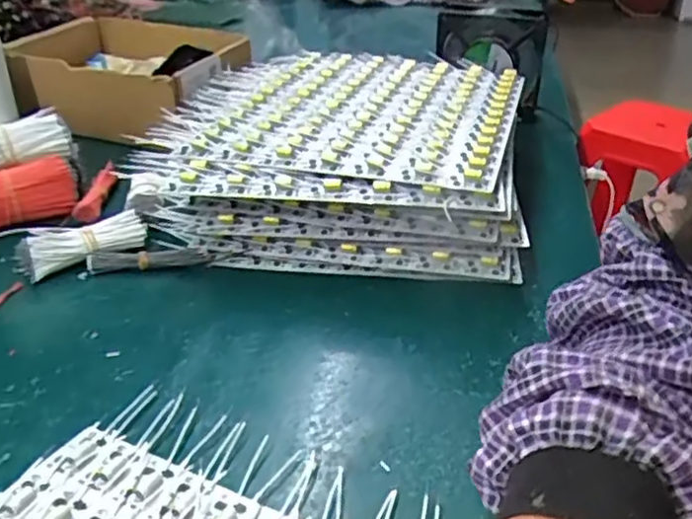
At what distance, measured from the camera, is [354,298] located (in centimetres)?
48.5

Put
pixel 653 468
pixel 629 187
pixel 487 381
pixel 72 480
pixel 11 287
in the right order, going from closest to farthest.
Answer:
pixel 653 468, pixel 72 480, pixel 487 381, pixel 11 287, pixel 629 187

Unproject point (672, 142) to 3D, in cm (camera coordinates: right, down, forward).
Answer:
(77.8, -27.9, 160.0)

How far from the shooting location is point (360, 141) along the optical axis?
0.521m

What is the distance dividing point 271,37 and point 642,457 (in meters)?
1.547

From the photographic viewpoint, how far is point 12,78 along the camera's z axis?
0.786 metres

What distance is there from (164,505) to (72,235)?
27.0cm

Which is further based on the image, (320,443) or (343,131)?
(343,131)

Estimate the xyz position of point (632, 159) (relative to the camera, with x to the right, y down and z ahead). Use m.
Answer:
(0.629, -0.220, 1.477)

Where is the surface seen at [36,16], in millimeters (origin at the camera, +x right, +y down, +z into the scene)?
(-403, -317, 902)

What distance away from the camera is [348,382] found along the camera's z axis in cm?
40.3

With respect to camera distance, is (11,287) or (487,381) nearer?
(487,381)

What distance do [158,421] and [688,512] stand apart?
0.854 feet

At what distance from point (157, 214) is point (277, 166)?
12.1 centimetres

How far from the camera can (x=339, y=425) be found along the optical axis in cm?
36.9

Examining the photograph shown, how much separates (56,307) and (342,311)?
0.201m

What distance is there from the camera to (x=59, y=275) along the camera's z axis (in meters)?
0.514

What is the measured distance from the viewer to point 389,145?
508mm

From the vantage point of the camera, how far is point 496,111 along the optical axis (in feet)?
1.917

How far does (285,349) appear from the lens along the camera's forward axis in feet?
1.435

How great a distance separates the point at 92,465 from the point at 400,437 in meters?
0.157

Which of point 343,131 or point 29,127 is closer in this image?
point 343,131

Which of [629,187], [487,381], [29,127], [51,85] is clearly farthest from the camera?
[629,187]
